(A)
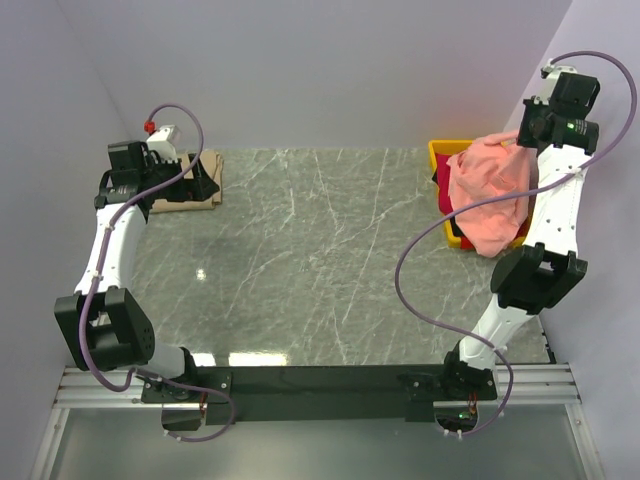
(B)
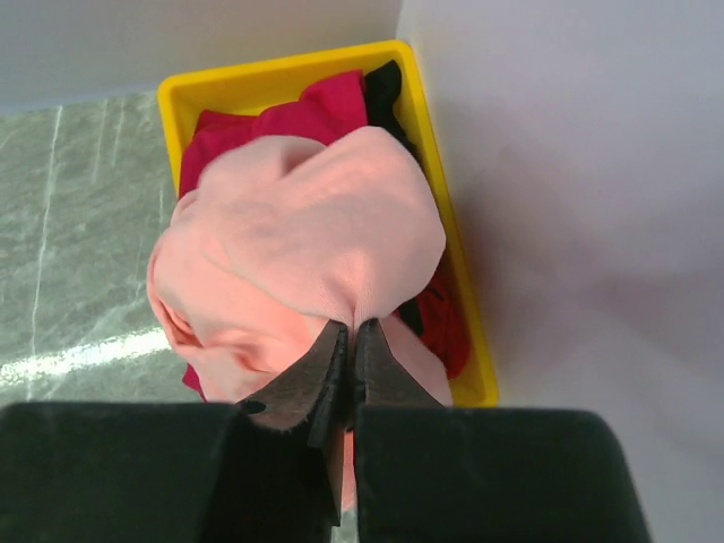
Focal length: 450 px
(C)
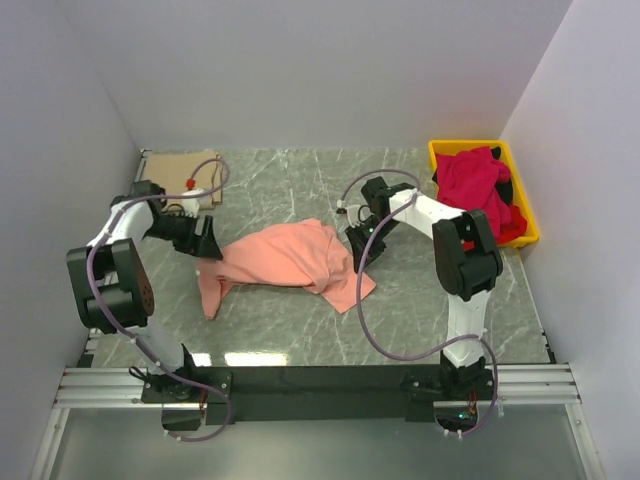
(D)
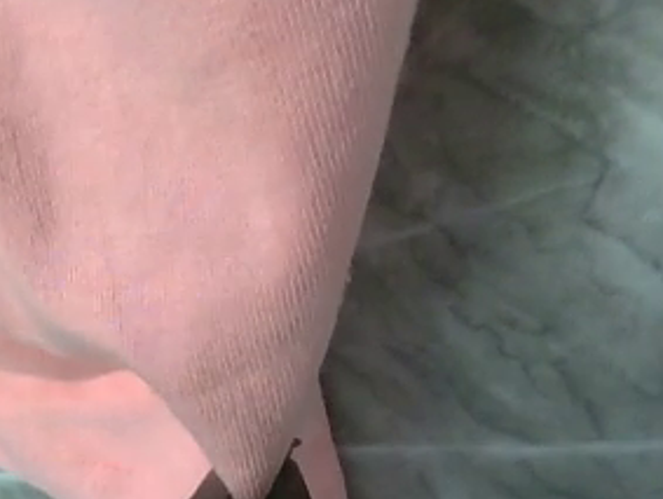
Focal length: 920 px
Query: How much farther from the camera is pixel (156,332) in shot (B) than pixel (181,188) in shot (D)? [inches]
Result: 13.5 inches
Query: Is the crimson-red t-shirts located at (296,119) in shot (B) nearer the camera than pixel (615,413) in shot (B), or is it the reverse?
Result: pixel (615,413) in shot (B)
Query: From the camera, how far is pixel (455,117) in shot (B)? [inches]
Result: 15.0 inches
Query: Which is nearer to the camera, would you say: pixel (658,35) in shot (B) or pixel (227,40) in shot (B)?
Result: pixel (658,35) in shot (B)
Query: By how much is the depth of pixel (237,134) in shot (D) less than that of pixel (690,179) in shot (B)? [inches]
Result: 2.9 inches
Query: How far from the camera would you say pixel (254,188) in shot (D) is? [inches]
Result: 3.9 inches
